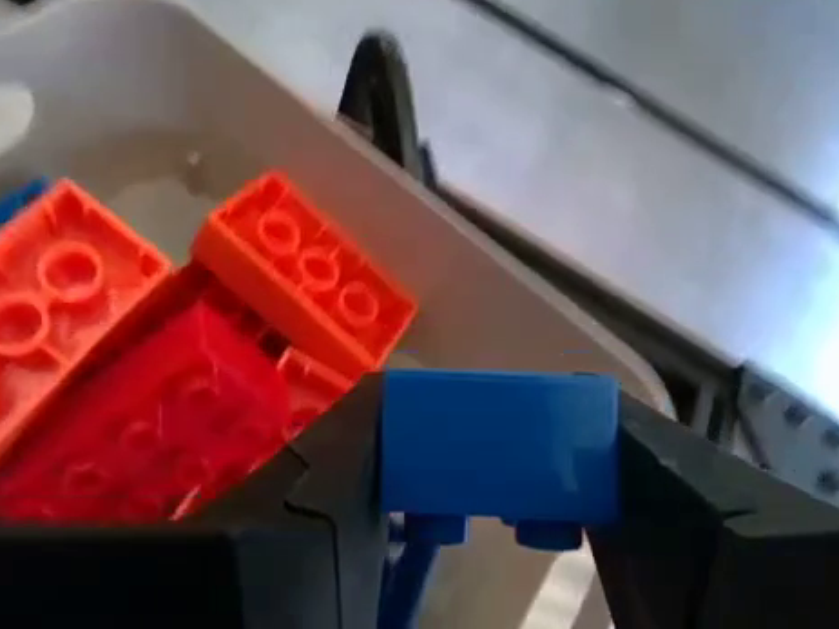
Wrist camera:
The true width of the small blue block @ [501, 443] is 1.9 cm.
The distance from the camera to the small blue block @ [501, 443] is 7.8 cm.
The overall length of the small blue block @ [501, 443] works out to 3.2 cm.
